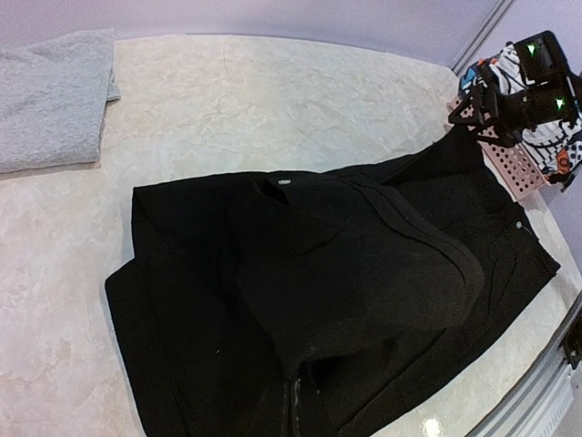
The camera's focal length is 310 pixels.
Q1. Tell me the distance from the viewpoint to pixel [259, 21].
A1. 516 millimeters.

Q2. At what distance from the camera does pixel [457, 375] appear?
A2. 293 millimeters.

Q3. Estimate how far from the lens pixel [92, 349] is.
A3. 211 millimeters.

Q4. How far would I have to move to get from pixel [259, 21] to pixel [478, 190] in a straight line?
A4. 511 millimeters.

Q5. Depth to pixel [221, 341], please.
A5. 239 millimeters.

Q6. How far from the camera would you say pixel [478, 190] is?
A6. 469 millimeters.

